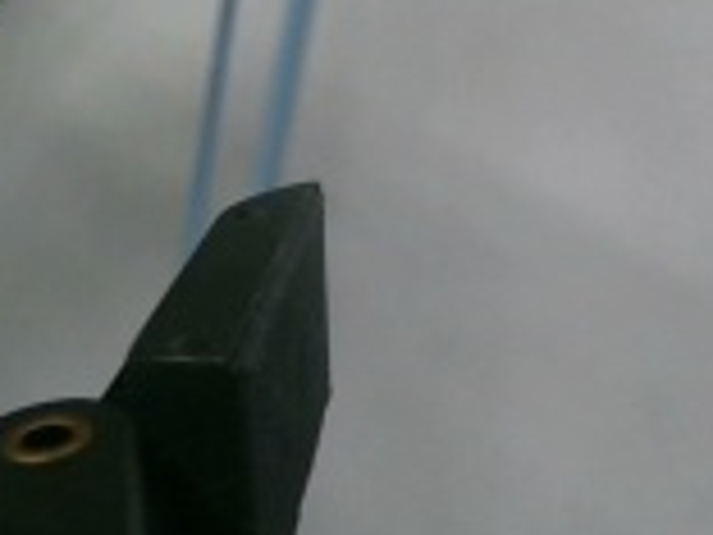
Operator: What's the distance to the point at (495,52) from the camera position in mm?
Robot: 294 millimetres
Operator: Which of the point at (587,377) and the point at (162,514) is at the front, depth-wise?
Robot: the point at (162,514)
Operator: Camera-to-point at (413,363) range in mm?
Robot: 270 millimetres
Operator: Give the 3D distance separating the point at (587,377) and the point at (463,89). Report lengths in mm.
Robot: 97 millimetres
